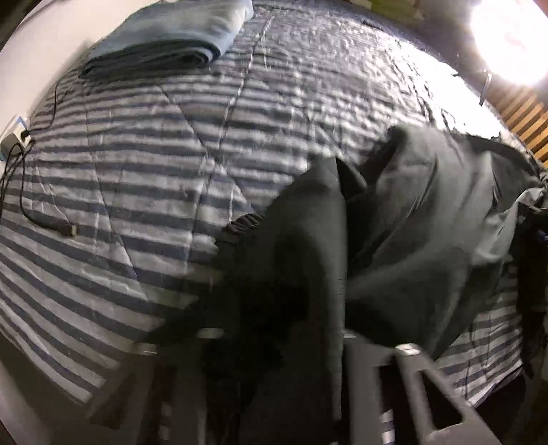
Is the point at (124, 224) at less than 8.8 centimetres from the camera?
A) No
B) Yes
A) No
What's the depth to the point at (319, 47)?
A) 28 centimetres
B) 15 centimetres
A) 28 centimetres
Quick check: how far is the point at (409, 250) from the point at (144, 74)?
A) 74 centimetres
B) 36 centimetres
B) 36 centimetres
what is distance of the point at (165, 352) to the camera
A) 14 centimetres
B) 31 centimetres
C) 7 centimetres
C) 7 centimetres
